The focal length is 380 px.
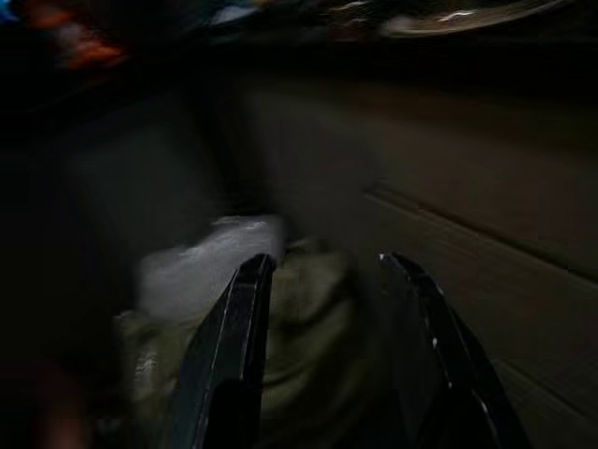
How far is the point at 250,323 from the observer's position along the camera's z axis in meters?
0.077

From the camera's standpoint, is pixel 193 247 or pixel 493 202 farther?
pixel 193 247

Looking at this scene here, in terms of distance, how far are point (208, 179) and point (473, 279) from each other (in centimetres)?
69.0

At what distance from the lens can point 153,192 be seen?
0.938 meters

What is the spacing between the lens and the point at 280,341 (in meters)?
0.707

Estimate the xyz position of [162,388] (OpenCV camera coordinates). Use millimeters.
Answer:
(-245, 297, 663)

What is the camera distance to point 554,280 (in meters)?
0.425

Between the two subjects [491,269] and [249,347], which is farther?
[491,269]

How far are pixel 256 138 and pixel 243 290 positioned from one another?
864 millimetres

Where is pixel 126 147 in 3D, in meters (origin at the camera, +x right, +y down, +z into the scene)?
(-0.407, -0.168, 0.882)

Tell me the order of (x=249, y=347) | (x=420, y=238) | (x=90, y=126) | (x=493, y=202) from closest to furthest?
1. (x=249, y=347)
2. (x=493, y=202)
3. (x=420, y=238)
4. (x=90, y=126)

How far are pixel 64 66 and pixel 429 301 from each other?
1101 millimetres

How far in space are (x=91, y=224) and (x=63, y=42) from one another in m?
0.438

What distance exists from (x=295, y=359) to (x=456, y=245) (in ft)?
1.200

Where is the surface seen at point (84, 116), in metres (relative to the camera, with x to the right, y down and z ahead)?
(-0.476, -0.226, 0.831)

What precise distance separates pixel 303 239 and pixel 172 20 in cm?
57.2

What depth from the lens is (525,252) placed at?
440 millimetres

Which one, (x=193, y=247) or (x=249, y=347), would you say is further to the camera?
(x=193, y=247)

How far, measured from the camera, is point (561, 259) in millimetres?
406

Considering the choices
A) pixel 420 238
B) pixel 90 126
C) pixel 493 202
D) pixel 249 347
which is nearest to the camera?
pixel 249 347

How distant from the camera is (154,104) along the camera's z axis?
2.889 feet

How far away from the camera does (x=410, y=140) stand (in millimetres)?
507

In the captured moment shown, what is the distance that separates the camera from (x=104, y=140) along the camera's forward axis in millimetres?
861
